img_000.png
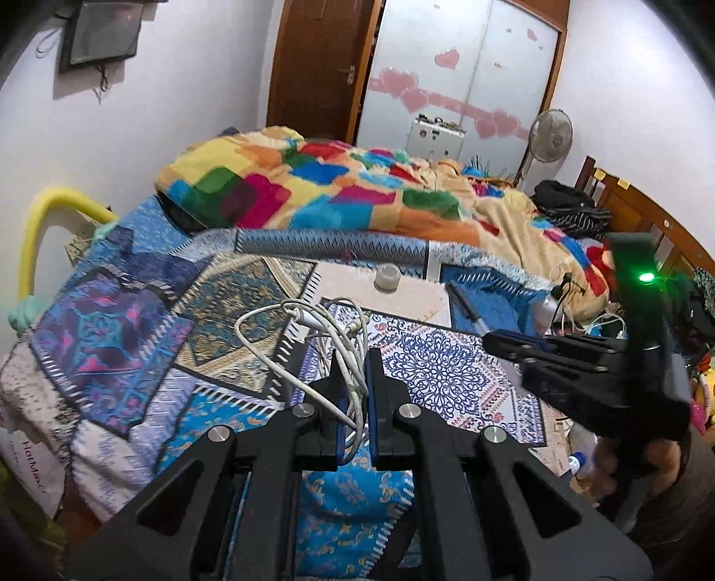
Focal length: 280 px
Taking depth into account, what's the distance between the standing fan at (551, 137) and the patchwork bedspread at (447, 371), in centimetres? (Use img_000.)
182 centimetres.
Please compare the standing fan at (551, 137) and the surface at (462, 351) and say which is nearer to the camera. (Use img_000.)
The surface at (462, 351).
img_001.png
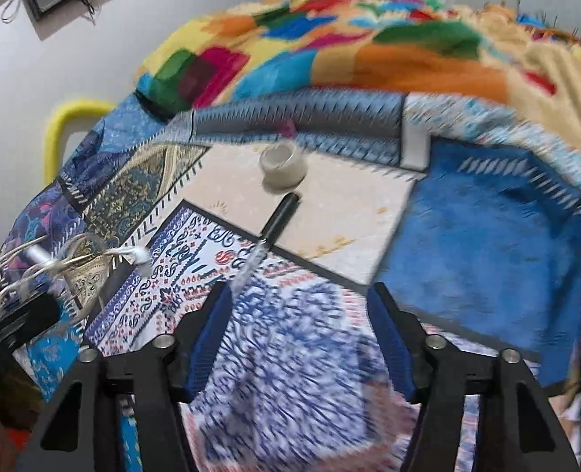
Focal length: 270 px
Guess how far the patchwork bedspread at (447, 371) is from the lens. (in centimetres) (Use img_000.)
32 centimetres.
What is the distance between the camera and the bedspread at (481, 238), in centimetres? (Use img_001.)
16 centimetres.
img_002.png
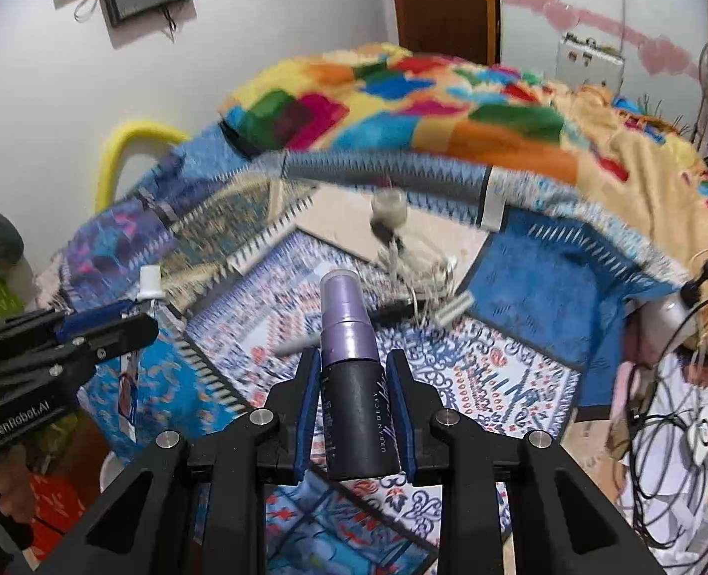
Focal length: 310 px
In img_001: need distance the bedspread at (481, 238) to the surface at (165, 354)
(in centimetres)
19 centimetres.
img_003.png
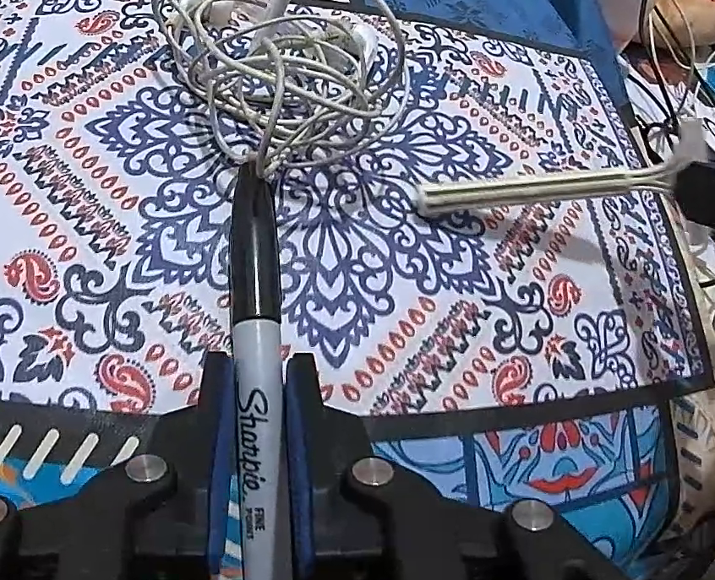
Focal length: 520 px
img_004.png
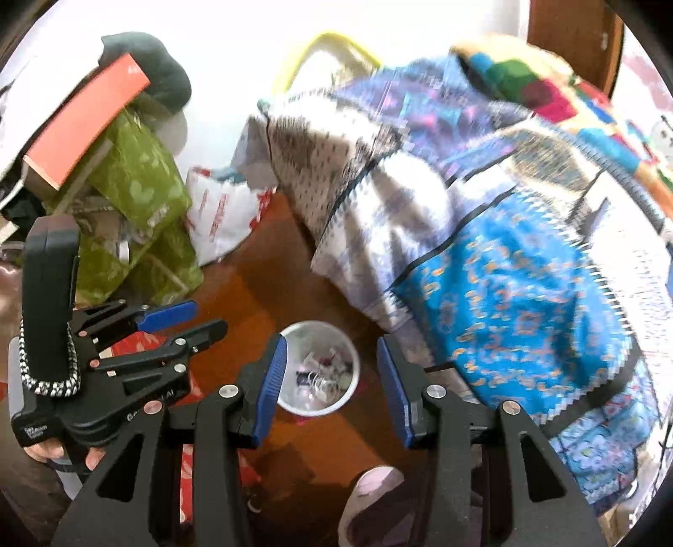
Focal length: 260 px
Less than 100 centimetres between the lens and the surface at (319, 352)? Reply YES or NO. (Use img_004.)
YES.
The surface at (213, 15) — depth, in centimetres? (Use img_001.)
53 centimetres.
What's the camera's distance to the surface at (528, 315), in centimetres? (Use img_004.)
20 centimetres.
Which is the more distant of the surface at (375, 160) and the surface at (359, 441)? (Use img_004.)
The surface at (359, 441).
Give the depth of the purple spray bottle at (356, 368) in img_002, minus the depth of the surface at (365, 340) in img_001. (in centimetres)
-5 centimetres.
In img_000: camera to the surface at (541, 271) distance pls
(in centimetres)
55 centimetres.
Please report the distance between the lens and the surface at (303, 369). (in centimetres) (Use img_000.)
29 centimetres.
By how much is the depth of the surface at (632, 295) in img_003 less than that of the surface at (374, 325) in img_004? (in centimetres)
49 centimetres.
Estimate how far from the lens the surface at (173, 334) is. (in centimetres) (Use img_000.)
29 centimetres.
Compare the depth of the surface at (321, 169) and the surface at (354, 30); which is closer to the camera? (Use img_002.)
The surface at (321, 169).
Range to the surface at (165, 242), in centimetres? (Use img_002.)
38 centimetres.
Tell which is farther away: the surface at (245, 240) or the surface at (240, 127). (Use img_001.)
The surface at (240, 127).
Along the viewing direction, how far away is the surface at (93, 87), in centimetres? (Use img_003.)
14 centimetres.
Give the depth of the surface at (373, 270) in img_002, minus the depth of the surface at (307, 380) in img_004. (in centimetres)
-31 centimetres.
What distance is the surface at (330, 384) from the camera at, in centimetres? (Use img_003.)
13 centimetres.
